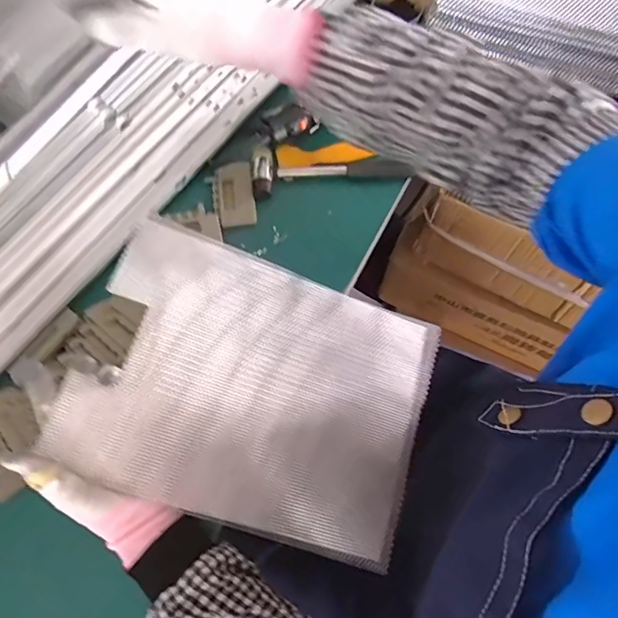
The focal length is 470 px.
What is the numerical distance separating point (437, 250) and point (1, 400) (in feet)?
2.044

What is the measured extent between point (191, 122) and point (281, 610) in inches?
20.54

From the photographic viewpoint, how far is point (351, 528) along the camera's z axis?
1.511 feet

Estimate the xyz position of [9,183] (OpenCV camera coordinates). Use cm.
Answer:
(-31.3, -13.2, 48.9)

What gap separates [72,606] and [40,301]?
32.2 centimetres

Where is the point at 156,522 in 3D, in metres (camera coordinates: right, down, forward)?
(-0.134, 0.188, 0.410)

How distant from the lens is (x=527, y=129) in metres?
0.332

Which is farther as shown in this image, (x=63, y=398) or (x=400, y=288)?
(x=400, y=288)

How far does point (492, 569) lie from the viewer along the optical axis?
27.1 cm

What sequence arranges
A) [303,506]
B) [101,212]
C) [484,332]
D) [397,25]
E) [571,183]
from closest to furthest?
1. [571,183]
2. [397,25]
3. [303,506]
4. [101,212]
5. [484,332]

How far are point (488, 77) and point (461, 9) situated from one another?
1.010 ft

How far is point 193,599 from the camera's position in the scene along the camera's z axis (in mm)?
376

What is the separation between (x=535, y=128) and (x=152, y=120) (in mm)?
422

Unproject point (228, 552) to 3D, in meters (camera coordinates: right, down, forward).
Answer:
(-0.070, 0.213, 0.409)

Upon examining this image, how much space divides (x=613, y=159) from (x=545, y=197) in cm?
4.8

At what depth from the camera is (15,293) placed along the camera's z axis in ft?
1.662

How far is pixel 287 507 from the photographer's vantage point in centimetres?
45.6

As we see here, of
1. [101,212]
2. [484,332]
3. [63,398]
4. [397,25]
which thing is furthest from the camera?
[484,332]

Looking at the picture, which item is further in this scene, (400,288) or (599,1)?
(400,288)

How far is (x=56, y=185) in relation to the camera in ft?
1.685

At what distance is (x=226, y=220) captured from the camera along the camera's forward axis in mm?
553

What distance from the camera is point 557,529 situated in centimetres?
23.4
